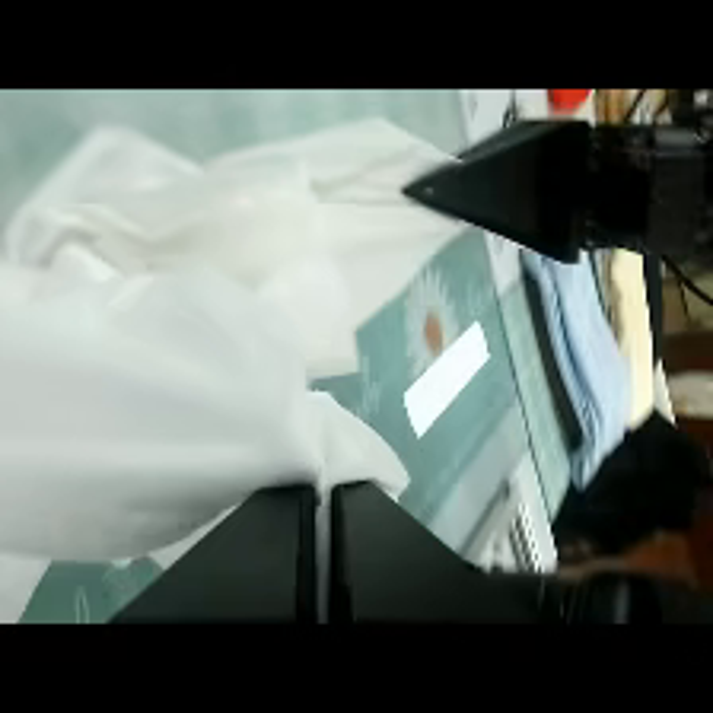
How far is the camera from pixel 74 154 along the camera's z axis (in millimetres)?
376

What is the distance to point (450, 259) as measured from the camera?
758 mm

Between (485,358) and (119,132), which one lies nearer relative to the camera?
(119,132)

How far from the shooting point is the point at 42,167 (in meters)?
0.360

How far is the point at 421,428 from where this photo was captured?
671mm

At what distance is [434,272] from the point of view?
0.724 m

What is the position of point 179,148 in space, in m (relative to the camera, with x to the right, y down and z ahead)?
(-0.088, -0.128, 0.443)

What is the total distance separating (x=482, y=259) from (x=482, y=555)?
0.312 metres

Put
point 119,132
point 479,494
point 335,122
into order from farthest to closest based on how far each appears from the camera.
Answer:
point 479,494 > point 335,122 > point 119,132

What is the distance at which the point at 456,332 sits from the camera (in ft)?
2.475

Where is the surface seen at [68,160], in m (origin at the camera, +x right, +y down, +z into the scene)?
(-0.128, -0.102, 0.373)

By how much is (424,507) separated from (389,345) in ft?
0.477

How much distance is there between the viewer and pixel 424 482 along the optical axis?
666 millimetres

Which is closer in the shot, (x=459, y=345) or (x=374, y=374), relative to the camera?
(x=374, y=374)

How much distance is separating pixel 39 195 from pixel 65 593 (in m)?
0.185

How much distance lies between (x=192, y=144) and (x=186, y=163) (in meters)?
0.018

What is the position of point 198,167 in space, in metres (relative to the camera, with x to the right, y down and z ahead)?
(-0.079, -0.120, 0.454)

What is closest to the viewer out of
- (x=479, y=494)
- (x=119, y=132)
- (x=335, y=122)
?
(x=119, y=132)

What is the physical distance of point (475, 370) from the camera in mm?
783

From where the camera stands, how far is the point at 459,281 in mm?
772

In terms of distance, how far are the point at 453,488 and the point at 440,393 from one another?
0.293ft

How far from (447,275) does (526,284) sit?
0.774 feet

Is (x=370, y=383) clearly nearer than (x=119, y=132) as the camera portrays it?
No
